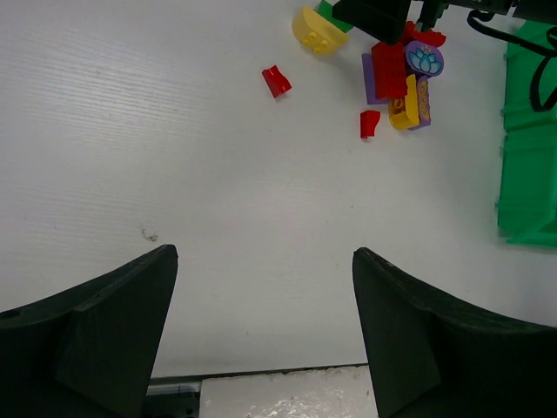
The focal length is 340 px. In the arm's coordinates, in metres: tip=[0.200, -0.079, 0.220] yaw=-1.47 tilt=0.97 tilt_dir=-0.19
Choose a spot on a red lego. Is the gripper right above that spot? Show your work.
Red lego: at (277, 83)
Spot straight below the gripper: (190, 235)
Error right in the picture ≈ 0.086 m
Error up in the picture ≈ 0.163 m
Picture right, in the arm's axes = (cos(yaw), sin(yaw)) = (cos(-1.47), sin(-1.47)) = (0.101, -0.995)
Picture up, in the arm's axes = (-sin(yaw), cos(yaw)) = (0.995, 0.101)
Move = error right · picture right + error up · picture up = 0.086 · (0.101, -0.995) + 0.163 · (0.995, 0.101) = (0.171, -0.069) m
Target = tip + move = (0.200, -0.079) + (0.171, -0.069) = (0.371, -0.148) m
Distance to move = √(0.171² + (-0.069)²) = 0.184 m
Lined up (within 0.02 m)? 0.184 ≥ 0.02, so no
